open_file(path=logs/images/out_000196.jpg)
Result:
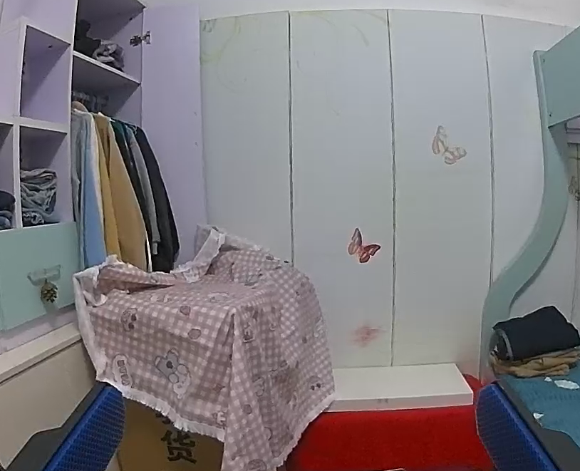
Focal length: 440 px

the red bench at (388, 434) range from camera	1.39 meters
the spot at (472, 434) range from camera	1.35 meters
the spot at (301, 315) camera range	1.49 meters
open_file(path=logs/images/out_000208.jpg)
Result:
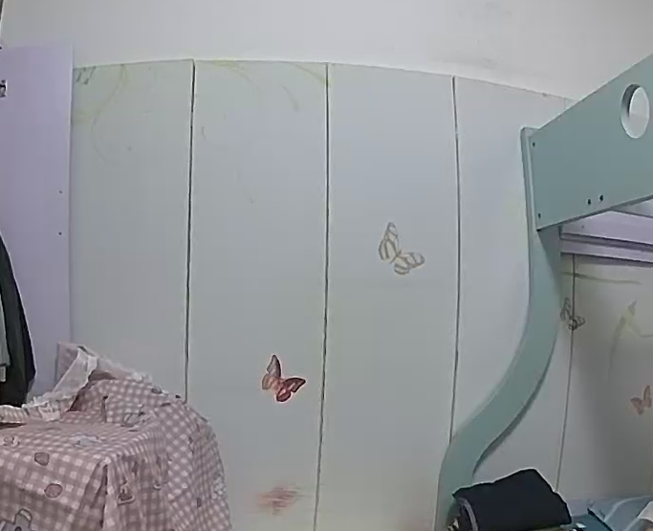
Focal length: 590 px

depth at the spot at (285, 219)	1.75 meters
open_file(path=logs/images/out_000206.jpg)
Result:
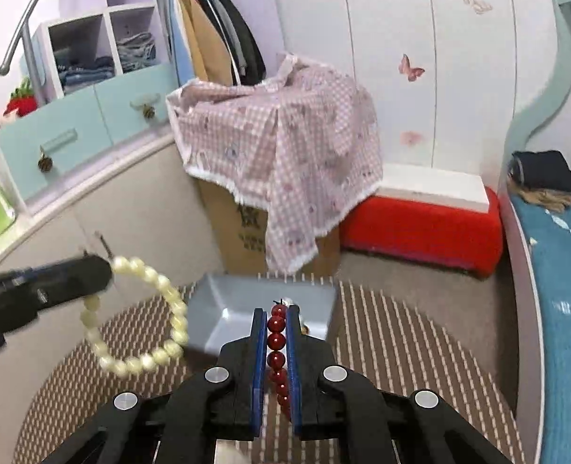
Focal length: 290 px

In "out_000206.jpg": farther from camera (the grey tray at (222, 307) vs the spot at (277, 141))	The spot at (277, 141)
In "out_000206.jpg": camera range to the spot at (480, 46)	0.89 meters
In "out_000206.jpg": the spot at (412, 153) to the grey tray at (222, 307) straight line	1.36 meters
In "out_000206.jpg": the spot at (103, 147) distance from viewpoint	0.83 meters
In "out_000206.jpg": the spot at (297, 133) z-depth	0.83 meters
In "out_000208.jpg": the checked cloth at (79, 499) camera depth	0.87 meters
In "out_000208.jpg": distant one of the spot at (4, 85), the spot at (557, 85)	The spot at (557, 85)
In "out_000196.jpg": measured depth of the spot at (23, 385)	0.82 meters
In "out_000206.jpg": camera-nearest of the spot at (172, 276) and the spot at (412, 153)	The spot at (172, 276)
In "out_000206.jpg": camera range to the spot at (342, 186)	1.13 meters
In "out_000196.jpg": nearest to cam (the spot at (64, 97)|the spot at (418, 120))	The spot at (64, 97)
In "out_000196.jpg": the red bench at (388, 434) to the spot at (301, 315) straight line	0.52 meters
